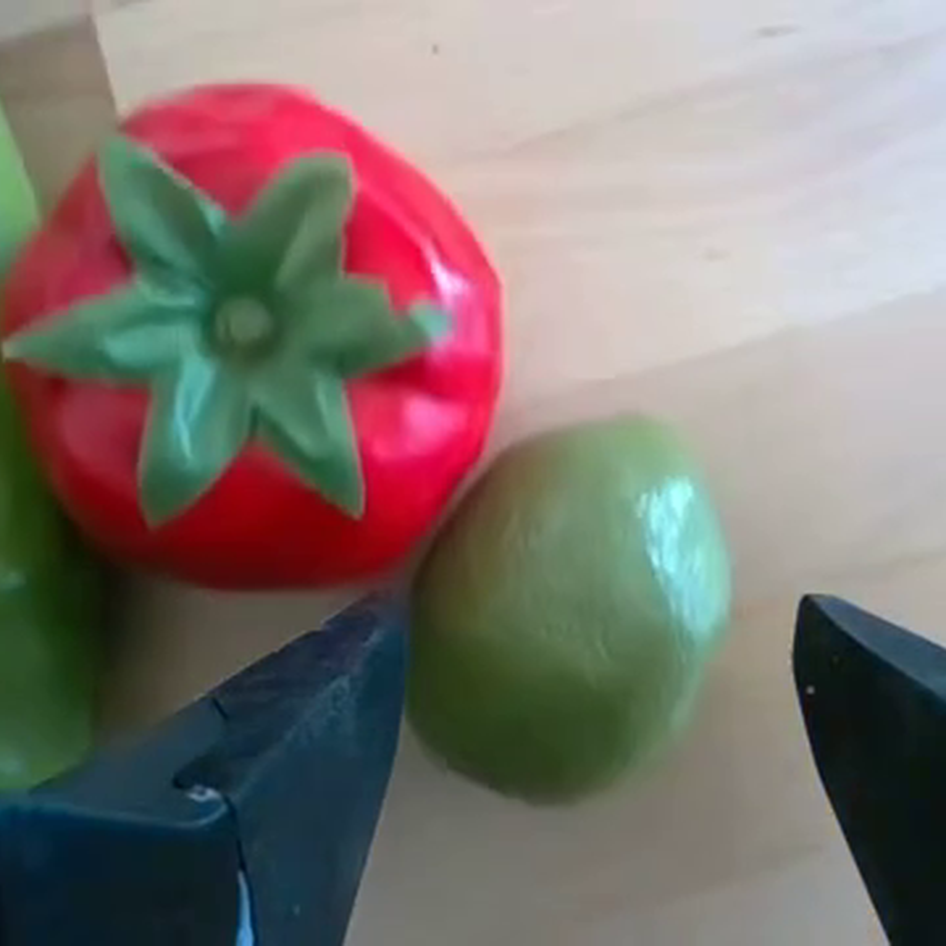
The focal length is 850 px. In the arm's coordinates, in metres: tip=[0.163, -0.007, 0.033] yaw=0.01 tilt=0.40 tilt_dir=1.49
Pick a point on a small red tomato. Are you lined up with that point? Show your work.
Small red tomato: pixel (253, 324)
Spot straight below the gripper: (562, 617)
Error right in the picture ≈ -0.044 m
Error up in the picture ≈ 0.040 m
Picture right, in the arm's axes = (cos(yaw), sin(yaw)) = (cos(0.01), sin(0.01)) = (1.000, 0.010)
Picture up, in the arm's axes = (-sin(yaw), cos(yaw)) = (-0.010, 1.000)
Move = error right * picture right + error up * picture up = -0.044 * (1.000, 0.010) + 0.040 * (-0.010, 1.000) = (-0.044, 0.040) m
Target = tip + move = (0.163, -0.007) + (-0.044, 0.040) = (0.119, 0.033) m
Length of the move = sqrt((-0.044)^2 + 0.040^2) = 0.059 m
Lined up (within 0.02 m)? 0.059 >= 0.02, so no
